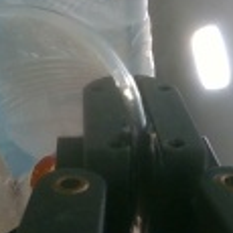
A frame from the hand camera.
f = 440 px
**What is the depth value of the spot at [203, 225]? No need to be exact. Spell it out.**
Seven centimetres

**What is the depth value of the spot at [140, 203]? No need to be exact. Spell it out.**
Nine centimetres

**What is the depth value of the spot at [157, 217]? No need to be exact. Spell it out.**
Eight centimetres

**What is the depth value of the spot at [195, 29]? No need to be exact. Spell it out.**
Two hundred eighty-five centimetres

**What is the depth value of the spot at [199, 70]? No need to be exact. Spell it out.**
Two hundred ninety centimetres

**What is the depth value of the spot at [193, 142]? No need to be exact. Spell it out.**
Eight centimetres

